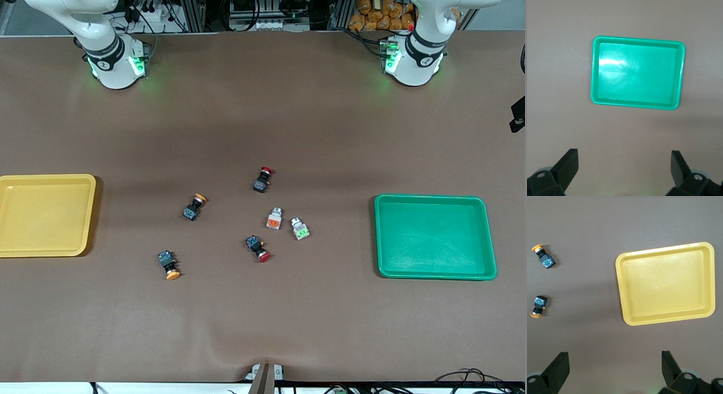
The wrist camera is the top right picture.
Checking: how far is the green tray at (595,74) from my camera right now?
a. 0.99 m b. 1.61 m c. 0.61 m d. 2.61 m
c.
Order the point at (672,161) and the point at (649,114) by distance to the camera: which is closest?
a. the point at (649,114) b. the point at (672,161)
b.
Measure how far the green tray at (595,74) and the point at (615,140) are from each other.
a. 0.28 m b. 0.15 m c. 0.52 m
a.
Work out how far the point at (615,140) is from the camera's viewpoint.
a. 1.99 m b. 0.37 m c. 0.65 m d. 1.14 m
c.
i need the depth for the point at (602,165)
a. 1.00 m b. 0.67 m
b.
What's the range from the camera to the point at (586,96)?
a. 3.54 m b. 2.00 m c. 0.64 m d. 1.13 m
c.
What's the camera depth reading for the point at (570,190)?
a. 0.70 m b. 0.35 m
a.
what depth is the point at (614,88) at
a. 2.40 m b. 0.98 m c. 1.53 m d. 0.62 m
d.
